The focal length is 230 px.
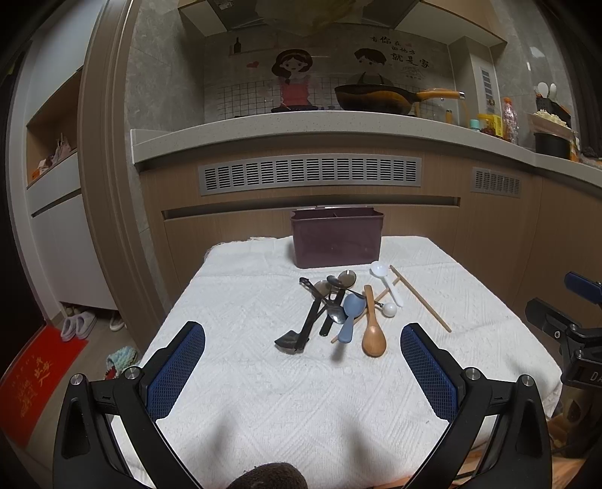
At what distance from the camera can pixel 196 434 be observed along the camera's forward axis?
0.156 metres

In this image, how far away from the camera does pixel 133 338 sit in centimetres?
61.4

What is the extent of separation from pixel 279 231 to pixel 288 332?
1.134ft

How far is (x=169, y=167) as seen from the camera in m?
0.520

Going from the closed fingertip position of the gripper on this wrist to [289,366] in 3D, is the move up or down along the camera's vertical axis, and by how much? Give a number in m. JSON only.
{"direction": "down", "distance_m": 0.095}

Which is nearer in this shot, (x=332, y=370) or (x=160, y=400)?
(x=160, y=400)

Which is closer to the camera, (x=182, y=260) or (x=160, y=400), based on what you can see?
(x=160, y=400)

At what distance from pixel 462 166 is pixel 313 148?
0.438 m

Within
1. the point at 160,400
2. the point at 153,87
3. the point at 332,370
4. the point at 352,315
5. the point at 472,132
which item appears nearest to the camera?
the point at 160,400

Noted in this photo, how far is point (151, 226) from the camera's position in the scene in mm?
583

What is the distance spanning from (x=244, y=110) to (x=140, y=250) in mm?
805

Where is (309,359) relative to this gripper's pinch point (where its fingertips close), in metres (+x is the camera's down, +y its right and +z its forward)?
(0.090, 0.009, 0.125)

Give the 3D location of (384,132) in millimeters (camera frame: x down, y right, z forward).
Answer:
(-291, 196, 473)

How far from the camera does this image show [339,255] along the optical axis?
0.459 metres

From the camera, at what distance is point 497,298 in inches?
12.10

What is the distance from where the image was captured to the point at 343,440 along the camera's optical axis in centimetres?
15.7

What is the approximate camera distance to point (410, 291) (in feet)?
1.210

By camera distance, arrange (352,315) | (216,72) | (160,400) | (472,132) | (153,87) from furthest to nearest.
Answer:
(216,72)
(153,87)
(472,132)
(352,315)
(160,400)

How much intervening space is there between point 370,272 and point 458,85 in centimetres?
126.9

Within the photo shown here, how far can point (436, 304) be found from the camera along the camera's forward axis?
32.6 cm

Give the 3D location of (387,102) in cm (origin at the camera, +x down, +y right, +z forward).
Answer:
(-50.6, 28.4, 61.4)

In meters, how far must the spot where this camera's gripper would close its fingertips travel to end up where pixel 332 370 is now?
0.149

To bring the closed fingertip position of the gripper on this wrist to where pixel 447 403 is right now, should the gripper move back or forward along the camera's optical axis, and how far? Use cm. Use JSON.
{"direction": "back", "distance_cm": 7.4}

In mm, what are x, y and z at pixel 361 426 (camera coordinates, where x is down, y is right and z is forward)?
(163, 56, 169)

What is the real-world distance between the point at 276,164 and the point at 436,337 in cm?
48.8

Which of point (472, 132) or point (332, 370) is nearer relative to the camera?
point (332, 370)

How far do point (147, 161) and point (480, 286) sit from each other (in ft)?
2.812
